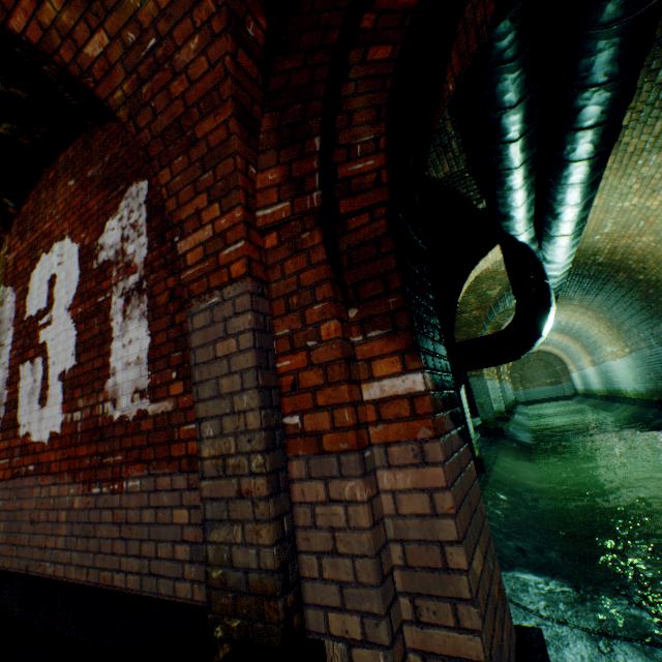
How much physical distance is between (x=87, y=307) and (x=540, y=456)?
29.4 ft

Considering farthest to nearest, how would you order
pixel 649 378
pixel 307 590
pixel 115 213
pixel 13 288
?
pixel 649 378
pixel 13 288
pixel 115 213
pixel 307 590

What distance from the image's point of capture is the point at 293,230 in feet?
5.45

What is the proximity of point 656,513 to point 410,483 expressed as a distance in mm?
4916

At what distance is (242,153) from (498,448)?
830cm

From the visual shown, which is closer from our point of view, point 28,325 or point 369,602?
point 369,602

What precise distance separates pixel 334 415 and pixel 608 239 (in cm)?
880

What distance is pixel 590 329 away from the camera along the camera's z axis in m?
15.0

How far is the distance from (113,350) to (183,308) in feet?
2.76

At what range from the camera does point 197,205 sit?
6.04ft

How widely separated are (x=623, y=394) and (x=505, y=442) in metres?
10.0

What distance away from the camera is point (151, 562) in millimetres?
1973

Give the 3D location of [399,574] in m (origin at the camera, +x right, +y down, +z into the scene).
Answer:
(0.27, 0.97, 1.32)

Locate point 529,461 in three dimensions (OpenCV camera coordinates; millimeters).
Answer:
(4215, 2784, 7043)

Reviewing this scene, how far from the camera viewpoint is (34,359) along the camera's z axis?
3.23 meters

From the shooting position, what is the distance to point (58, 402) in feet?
9.36

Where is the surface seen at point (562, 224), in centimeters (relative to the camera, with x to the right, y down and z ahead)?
(336, -154, 480)

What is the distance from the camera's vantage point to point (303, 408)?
58.1 inches

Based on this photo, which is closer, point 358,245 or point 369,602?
point 369,602

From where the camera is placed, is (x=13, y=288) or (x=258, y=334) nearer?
(x=258, y=334)

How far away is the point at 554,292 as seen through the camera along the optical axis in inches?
322

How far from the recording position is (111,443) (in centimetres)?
237

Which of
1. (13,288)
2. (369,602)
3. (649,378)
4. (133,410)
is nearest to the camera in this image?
(369,602)
